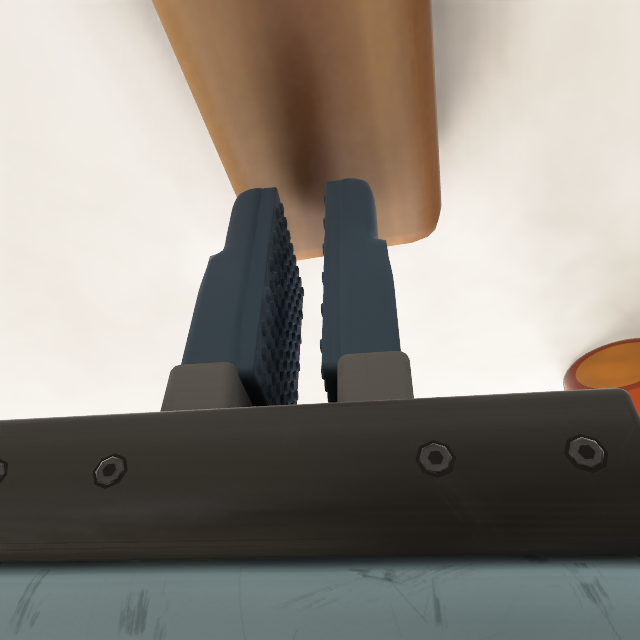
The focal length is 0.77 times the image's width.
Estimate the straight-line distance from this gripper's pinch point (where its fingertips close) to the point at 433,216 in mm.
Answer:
41

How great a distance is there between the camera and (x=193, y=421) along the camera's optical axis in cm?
7.0

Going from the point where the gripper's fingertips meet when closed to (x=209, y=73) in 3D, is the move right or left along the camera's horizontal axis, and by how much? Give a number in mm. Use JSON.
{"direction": "left", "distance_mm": 23}

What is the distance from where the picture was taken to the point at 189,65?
113mm

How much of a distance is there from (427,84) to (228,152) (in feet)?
0.171

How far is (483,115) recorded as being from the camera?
0.529 ft

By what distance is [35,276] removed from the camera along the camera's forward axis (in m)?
0.223

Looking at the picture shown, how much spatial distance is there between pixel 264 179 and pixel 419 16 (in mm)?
53

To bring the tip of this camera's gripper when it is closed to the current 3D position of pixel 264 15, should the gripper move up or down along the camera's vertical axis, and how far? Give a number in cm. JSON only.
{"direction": "up", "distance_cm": 4.3}

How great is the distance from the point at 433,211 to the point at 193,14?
0.080 meters

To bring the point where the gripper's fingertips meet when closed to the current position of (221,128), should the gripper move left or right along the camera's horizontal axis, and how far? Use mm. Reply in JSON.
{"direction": "left", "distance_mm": 23}

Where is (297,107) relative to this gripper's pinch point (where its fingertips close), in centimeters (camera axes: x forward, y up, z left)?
(-1.1, 3.1, 0.4)

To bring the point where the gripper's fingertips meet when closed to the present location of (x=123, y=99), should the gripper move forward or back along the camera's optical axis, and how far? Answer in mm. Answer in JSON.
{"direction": "forward", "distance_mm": 29}

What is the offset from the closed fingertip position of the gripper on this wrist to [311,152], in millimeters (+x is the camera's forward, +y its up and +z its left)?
(-2, 23, 0)

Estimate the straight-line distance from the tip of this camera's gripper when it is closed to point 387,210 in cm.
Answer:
2.7

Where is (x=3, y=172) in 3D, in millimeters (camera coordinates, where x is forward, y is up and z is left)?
(181, 54, 115)

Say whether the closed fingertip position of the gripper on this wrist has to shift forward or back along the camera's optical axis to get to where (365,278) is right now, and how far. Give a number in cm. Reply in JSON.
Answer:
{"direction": "back", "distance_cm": 3.8}

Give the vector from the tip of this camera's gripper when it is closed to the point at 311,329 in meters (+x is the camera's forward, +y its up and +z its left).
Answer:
(0.119, -0.025, 0.003)

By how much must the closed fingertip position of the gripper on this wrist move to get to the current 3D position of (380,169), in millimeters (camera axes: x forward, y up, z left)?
(2, 20, -18)

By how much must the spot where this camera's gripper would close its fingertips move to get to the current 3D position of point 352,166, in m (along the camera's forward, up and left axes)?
(0.001, 0.020, -0.010)
